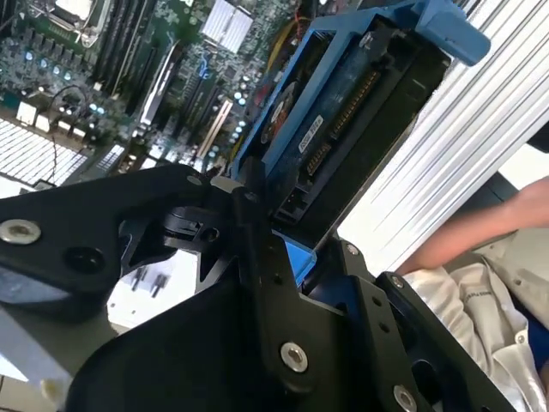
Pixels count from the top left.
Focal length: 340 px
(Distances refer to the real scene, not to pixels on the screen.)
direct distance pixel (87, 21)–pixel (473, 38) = 0.41 metres
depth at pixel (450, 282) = 0.74 metres
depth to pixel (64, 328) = 0.06 metres
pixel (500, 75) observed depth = 0.44 metres
